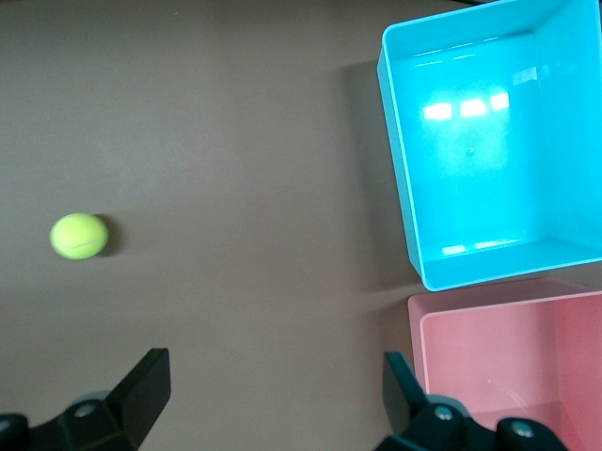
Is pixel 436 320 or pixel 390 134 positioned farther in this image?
pixel 436 320

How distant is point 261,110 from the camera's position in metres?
0.524

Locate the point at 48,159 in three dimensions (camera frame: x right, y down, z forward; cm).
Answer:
(-38.4, -10.2, 54.3)

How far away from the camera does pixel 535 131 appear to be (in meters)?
0.517

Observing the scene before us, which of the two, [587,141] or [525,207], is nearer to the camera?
[587,141]

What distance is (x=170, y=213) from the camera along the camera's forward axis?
1.795 ft

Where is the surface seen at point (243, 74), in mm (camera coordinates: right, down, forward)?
(-86, -218, 519)

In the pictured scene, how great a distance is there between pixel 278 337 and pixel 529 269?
0.359 m

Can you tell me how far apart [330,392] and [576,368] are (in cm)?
36.1

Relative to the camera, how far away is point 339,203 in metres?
0.537

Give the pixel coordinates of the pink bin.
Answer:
(489, 310)

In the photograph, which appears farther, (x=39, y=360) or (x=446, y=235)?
(x=39, y=360)

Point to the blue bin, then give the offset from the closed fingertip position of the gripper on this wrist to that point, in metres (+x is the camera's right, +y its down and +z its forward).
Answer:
(414,217), offset (0.146, -0.071, 0.280)

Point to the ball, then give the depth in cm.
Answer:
(79,235), 50.3 cm

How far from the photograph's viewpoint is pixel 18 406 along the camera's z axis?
0.592 meters

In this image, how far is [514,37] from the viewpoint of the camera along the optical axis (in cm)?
50.2

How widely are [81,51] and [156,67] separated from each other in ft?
0.369

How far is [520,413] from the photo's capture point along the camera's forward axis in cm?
57.1

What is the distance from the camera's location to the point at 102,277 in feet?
1.847

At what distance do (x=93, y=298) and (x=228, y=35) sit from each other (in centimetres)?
44.8
